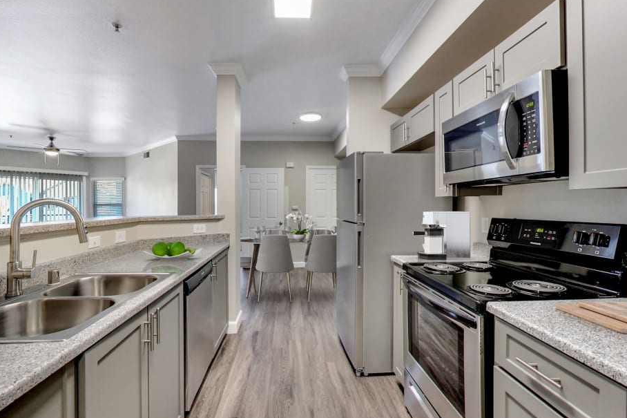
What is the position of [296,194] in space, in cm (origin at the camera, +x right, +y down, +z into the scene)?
(-35, -29, 654)

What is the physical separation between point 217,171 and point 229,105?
650mm

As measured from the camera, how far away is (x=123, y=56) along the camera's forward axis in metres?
2.92

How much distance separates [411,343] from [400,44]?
7.20ft

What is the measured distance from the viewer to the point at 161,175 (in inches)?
281

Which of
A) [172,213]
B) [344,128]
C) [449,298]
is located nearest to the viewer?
[449,298]

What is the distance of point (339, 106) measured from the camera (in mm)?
4499

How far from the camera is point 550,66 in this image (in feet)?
4.12

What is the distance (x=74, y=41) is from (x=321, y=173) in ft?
14.9

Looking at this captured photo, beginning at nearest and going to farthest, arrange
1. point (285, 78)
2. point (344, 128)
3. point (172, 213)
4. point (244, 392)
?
point (244, 392), point (285, 78), point (344, 128), point (172, 213)

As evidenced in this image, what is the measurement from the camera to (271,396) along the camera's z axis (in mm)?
2092

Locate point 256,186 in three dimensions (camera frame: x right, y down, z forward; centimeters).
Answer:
(-115, -46, 645)

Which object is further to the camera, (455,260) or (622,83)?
(455,260)

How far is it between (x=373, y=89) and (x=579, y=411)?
2.86 meters

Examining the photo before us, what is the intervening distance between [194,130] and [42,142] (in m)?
3.52

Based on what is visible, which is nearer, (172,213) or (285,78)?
(285,78)

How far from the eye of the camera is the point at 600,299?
3.95ft

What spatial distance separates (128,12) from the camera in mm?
2230

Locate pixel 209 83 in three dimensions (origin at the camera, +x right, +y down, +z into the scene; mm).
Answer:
(-1191, -1429, 3648)

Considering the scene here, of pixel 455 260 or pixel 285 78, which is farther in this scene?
pixel 285 78

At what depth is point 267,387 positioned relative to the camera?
2201mm

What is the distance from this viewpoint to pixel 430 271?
1.77 meters

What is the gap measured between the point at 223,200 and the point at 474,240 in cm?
220
